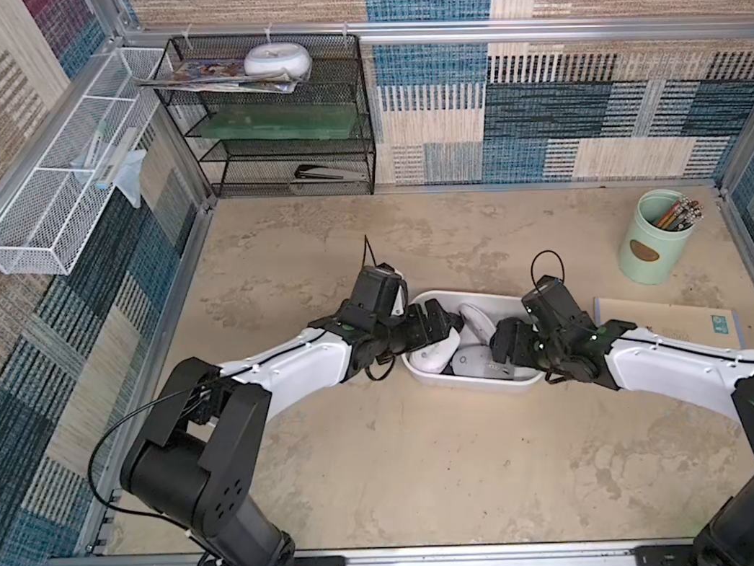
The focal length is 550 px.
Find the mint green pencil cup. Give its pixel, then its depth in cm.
(649, 253), 99.4 cm
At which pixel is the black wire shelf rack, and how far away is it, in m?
(245, 151), 1.171 m
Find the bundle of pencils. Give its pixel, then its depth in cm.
(683, 213), 94.0 cm
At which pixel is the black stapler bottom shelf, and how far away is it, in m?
(324, 172), 1.112 m
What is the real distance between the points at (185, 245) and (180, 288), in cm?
10.1
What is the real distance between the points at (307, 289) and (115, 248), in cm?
33.4
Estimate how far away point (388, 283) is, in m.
0.750
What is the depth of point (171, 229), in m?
1.139
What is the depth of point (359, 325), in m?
0.735
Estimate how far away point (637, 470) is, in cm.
85.1
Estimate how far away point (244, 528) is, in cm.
56.5
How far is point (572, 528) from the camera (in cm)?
79.9
